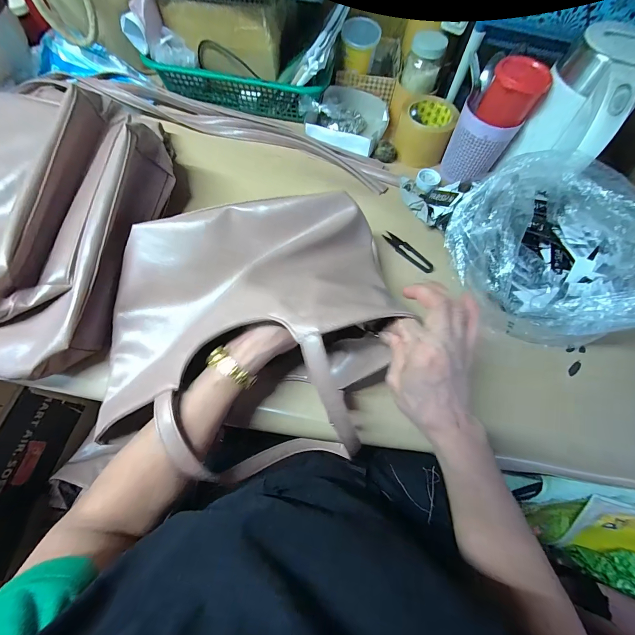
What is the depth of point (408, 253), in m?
0.497
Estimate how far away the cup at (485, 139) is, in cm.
52.6
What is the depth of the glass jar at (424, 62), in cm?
55.9
